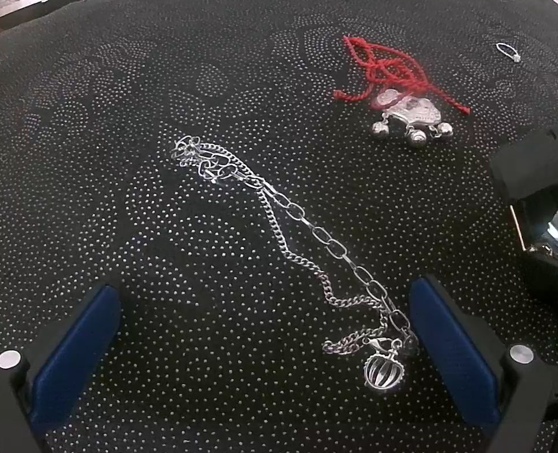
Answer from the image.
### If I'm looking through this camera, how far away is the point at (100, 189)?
13.6 cm

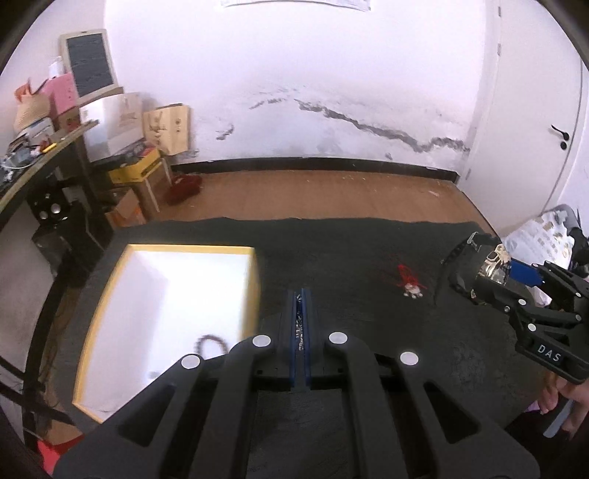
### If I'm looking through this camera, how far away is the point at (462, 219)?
131.5 cm

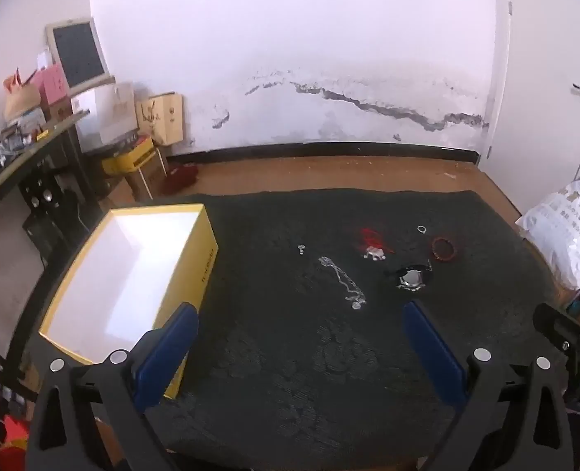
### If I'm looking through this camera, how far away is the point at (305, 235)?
50.4 cm

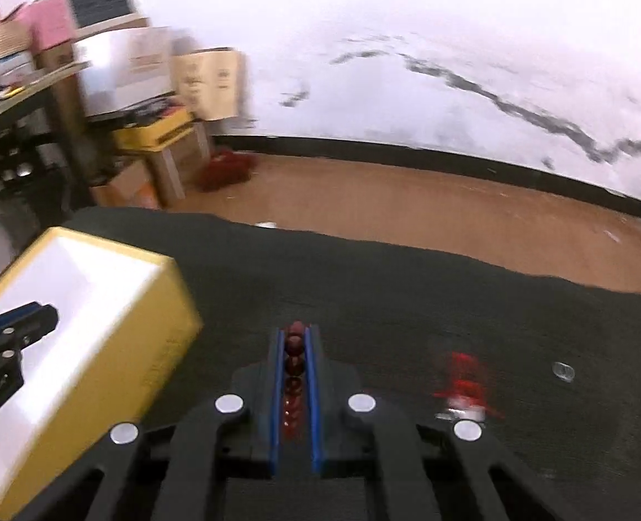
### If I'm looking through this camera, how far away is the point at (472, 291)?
39.7 cm

